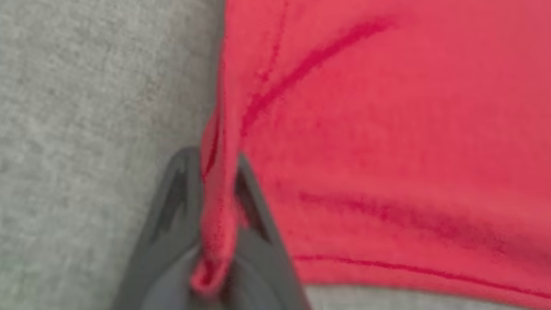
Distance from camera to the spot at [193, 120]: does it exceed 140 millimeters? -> no
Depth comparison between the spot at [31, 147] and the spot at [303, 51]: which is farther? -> the spot at [303, 51]
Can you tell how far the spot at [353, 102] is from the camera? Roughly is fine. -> about 127 millimeters
